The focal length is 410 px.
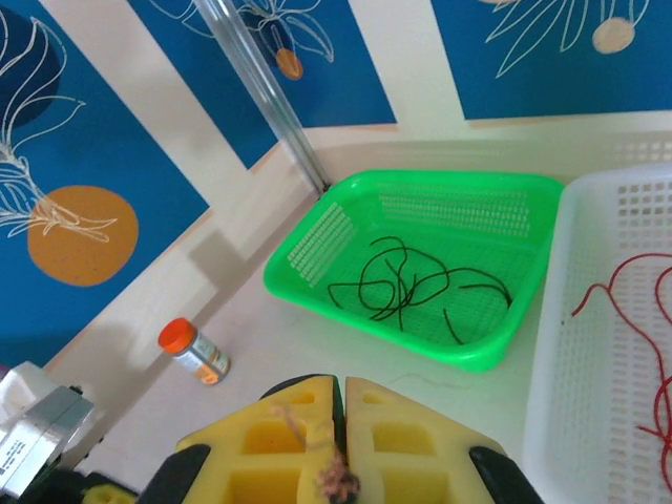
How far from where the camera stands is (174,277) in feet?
2.523

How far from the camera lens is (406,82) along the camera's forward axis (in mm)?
610

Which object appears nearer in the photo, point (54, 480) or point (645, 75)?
point (54, 480)

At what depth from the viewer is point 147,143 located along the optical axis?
2.272 ft

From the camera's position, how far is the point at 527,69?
1.598 feet

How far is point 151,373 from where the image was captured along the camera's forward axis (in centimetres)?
75.9

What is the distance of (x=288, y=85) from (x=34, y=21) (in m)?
0.393

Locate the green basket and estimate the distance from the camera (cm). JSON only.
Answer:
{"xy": [306, 253], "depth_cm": 65.3}

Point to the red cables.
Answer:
(635, 328)

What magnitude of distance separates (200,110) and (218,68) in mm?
86

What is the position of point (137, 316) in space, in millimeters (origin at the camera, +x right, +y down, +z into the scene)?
(-352, 116, 735)

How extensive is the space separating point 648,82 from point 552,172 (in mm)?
162

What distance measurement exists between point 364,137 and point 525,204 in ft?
1.126

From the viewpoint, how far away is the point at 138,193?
2.289 feet

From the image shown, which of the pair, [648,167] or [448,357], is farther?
[648,167]

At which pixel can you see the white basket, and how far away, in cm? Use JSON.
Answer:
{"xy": [588, 273], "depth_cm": 42.1}

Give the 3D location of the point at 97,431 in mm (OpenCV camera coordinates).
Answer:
(-415, 313, 715)

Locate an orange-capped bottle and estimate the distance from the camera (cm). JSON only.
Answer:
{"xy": [194, 352], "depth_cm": 59.0}

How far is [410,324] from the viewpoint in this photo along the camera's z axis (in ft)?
1.772

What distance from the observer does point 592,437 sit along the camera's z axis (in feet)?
1.157

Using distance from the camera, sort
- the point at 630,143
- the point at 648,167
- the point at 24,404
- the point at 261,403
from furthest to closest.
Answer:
1. the point at 630,143
2. the point at 648,167
3. the point at 24,404
4. the point at 261,403
